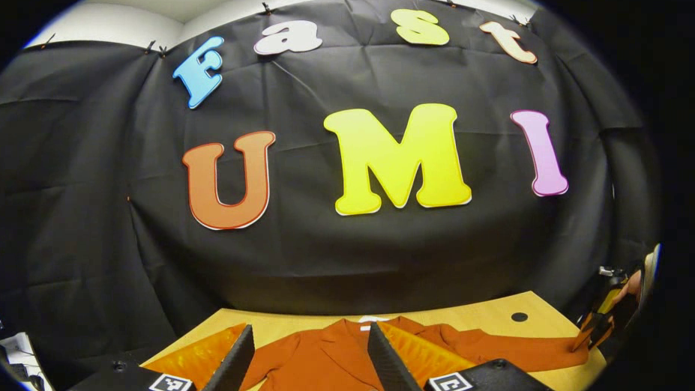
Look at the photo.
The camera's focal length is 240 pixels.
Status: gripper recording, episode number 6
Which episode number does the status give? Episode 6.
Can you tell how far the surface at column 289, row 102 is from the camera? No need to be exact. ~62 cm.
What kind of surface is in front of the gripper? It is a light-coloured wooden tabletop.
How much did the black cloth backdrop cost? The photo can't tell me that.
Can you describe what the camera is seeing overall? A wide-angle view shows a rust-orange garment laid out on a light wooden table, with two gripper fingers reaching in from the bottom edge. Behind it hangs a black cloth with large colourful letters on it. At the right edge, part of another device or tool can be seen near the garment's sleeve.
